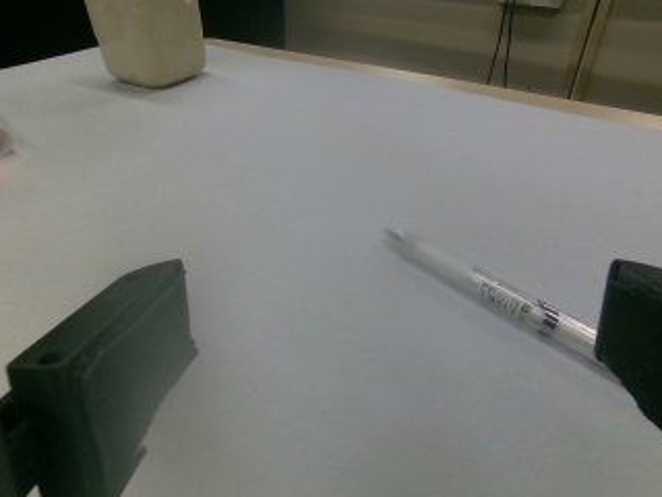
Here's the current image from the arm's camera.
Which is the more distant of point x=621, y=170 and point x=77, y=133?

point x=77, y=133

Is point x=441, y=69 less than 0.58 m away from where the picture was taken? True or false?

false

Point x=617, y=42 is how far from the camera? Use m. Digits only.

1.207

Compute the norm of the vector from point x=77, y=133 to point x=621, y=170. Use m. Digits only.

0.403

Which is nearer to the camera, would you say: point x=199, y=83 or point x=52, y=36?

point x=199, y=83

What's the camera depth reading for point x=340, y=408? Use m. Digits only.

0.159

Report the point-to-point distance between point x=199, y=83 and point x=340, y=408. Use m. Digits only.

0.391

